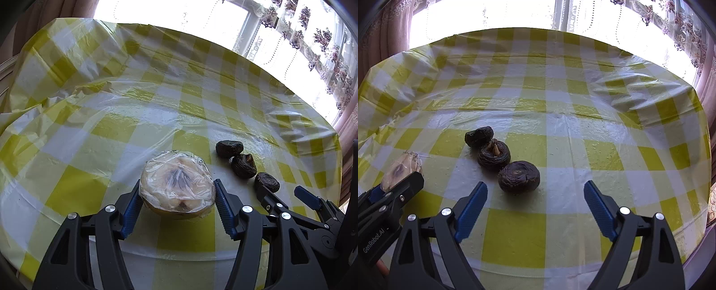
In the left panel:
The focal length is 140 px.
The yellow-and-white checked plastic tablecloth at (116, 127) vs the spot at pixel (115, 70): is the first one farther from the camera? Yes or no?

No

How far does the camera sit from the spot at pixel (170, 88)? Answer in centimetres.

33.1

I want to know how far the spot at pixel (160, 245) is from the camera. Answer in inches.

3.9

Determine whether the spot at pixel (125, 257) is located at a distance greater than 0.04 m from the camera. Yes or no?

Yes

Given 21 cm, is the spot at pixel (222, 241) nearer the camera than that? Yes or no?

Yes

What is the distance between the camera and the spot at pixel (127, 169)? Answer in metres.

0.142

